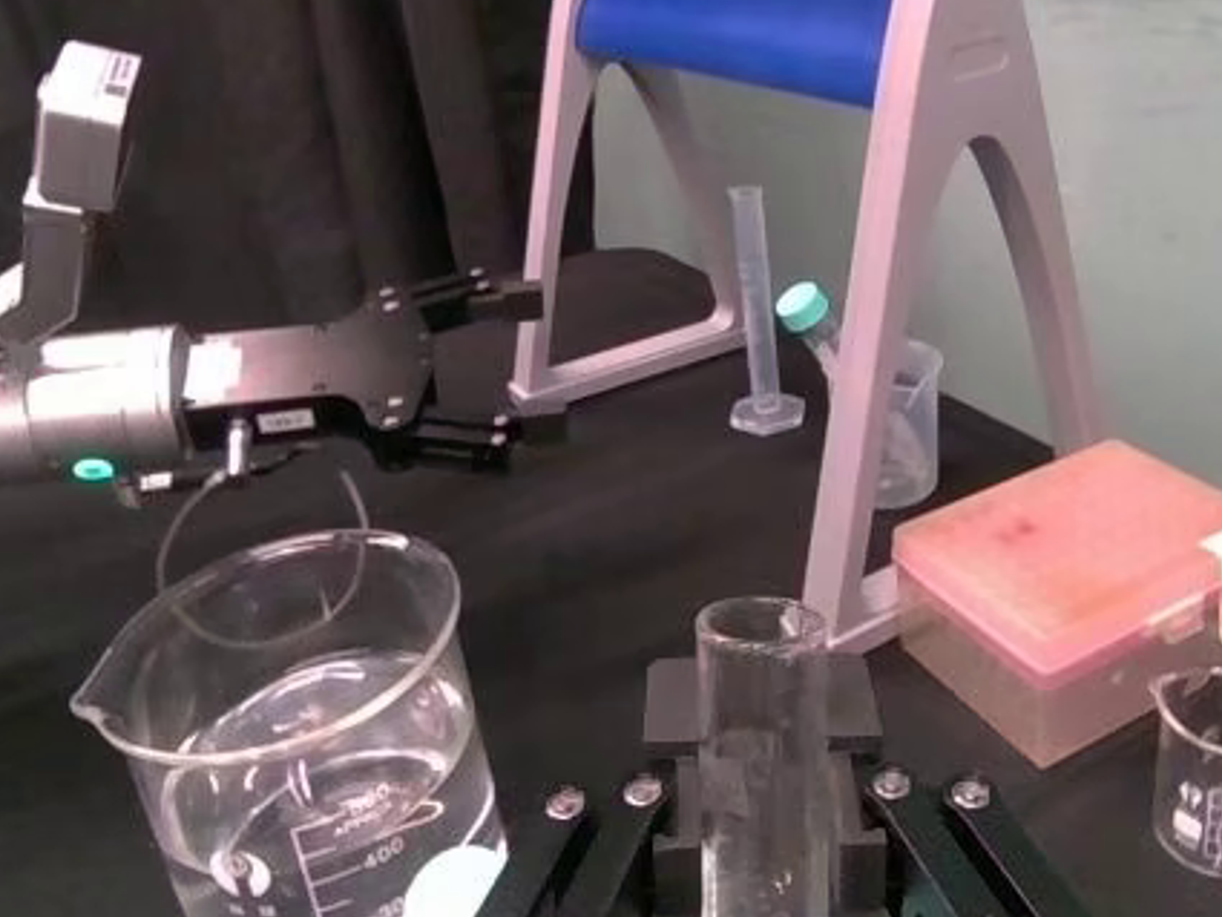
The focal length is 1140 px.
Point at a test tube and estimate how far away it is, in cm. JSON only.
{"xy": [757, 694], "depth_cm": 14.9}
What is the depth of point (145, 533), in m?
0.588
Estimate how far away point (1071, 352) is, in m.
0.465
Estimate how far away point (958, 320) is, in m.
1.017
